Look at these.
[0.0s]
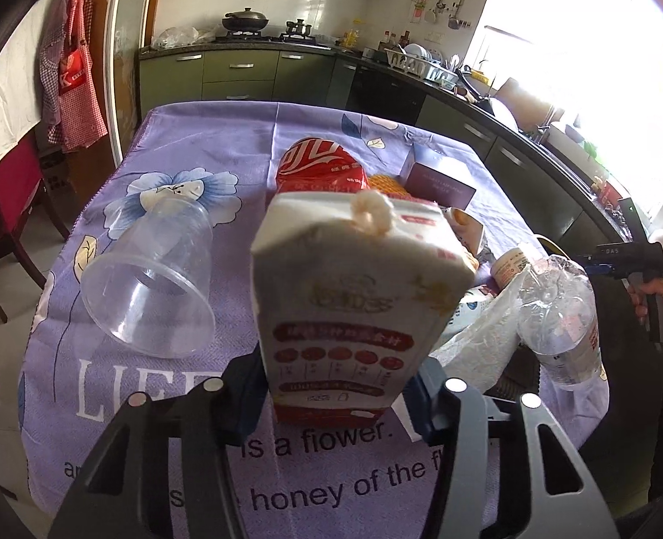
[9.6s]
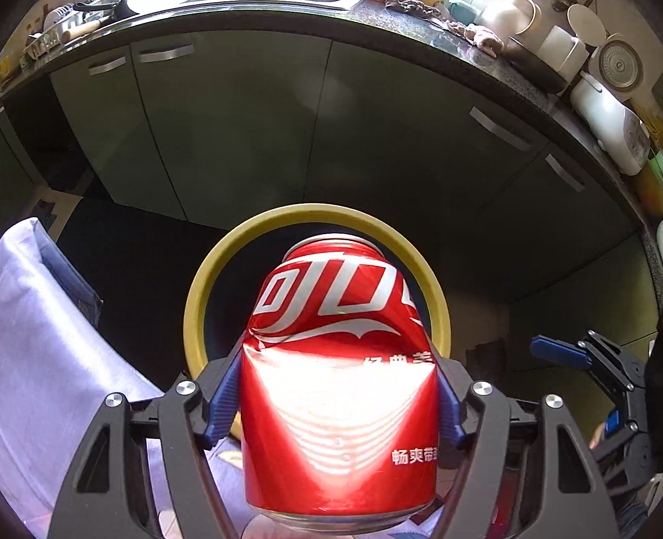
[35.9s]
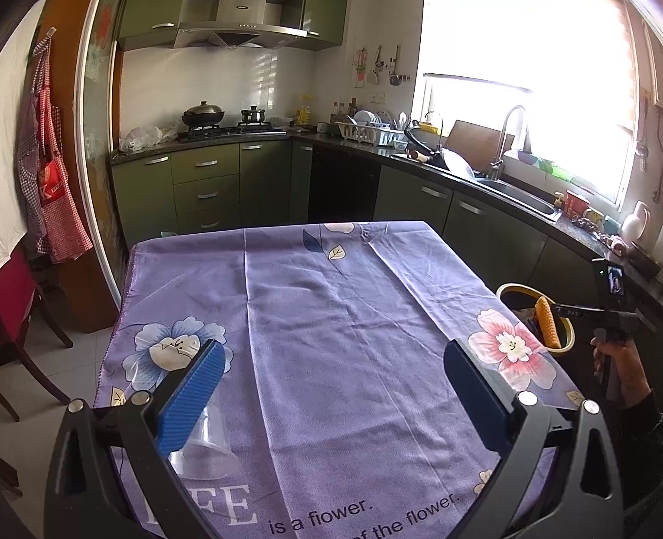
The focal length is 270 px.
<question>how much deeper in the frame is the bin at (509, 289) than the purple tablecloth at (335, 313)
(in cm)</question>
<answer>17.8 centimeters.</answer>
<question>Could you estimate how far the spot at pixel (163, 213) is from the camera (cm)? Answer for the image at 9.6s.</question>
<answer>83.3 centimeters.</answer>
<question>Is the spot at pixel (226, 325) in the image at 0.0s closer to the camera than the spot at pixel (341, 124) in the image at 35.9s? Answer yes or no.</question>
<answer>Yes.</answer>
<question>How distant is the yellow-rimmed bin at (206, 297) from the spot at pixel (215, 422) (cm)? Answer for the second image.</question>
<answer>15.7 centimeters.</answer>
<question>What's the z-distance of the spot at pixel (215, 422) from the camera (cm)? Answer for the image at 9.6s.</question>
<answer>6.5 centimeters.</answer>
